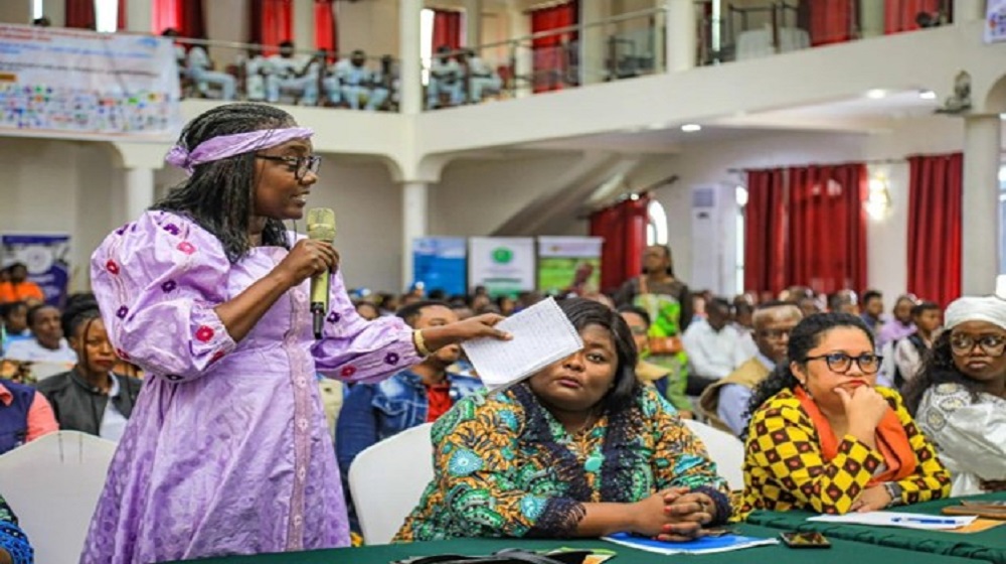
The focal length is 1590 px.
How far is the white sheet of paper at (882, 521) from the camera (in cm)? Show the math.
Endpoints: (813, 516), (968, 525)
Physical size ≈ 31.7 cm
Apparent size = √((968 - 813)² + (525 - 516)²) = 155 px
Distance = focal length · physical size / apparent size = 1590 · 31.7 / 155 = 325.2 cm
